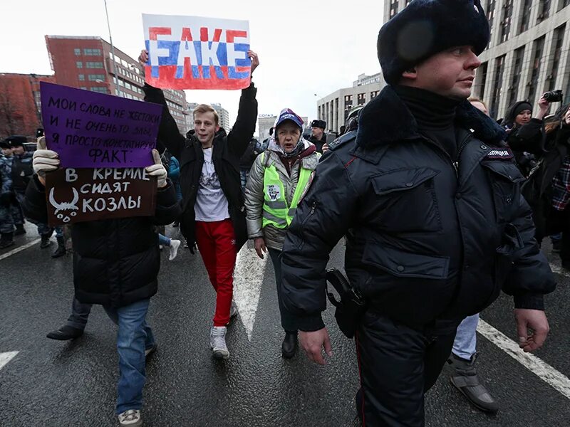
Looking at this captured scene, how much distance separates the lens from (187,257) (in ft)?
17.6

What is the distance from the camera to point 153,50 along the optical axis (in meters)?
2.89

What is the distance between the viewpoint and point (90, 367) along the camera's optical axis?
267cm

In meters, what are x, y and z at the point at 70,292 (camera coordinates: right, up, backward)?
(-2.79, -1.03, -4.14)

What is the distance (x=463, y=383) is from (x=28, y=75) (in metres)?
91.1

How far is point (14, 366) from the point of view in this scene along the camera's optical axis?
2.71m

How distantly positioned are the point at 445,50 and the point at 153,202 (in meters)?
1.80

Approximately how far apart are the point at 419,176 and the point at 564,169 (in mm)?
3024

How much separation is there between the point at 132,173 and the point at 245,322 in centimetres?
200

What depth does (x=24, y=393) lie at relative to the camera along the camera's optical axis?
2.40 m

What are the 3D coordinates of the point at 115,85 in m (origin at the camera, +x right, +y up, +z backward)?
(-42.45, 31.99, -79.33)

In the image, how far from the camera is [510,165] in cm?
144

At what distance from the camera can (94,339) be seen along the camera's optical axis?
120 inches

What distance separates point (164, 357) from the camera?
2.78m

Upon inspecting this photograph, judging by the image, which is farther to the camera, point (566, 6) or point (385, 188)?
point (566, 6)

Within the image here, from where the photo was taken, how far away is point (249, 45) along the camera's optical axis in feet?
9.91

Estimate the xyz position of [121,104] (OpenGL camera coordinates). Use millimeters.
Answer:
(-950, 632, -1844)

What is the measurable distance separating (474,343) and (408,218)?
1.72m

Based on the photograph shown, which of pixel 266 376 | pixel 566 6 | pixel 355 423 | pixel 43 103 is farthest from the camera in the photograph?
pixel 566 6

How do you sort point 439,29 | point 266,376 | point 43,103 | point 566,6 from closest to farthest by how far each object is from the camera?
point 439,29, point 43,103, point 266,376, point 566,6

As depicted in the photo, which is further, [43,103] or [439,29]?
[43,103]

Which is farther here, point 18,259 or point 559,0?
point 559,0

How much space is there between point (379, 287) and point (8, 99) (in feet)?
222
